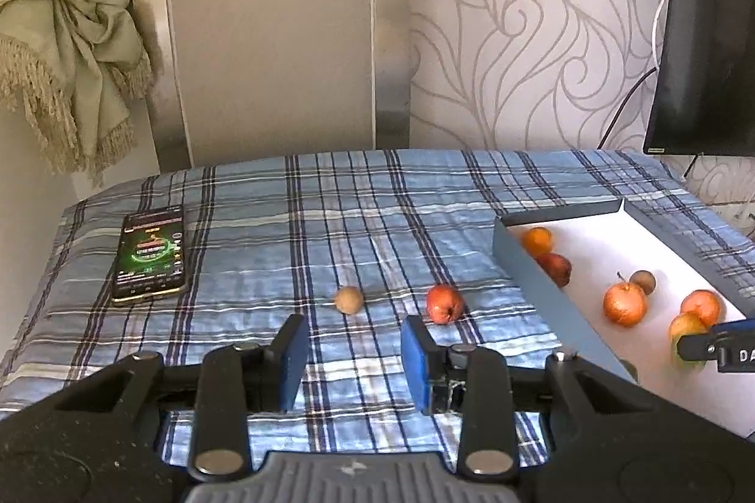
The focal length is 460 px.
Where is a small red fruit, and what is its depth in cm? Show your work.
Location: (444, 302)
Edges: (445, 283), (445, 324)
Size in pixels = 324 - 283 = 41 px
Real size ≈ 3.4 cm
Distance = focal length * real size / size in pixels = 460 * 3.4 / 41 = 38.1 cm
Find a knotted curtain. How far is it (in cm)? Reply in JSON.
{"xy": [62, 8], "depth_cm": 44.4}
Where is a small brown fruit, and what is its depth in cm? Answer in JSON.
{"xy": [348, 299], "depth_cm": 37.5}
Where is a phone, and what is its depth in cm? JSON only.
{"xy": [149, 255], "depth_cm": 44.3}
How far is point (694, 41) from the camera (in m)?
0.61
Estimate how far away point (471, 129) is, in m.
0.77
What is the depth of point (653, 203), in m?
0.53
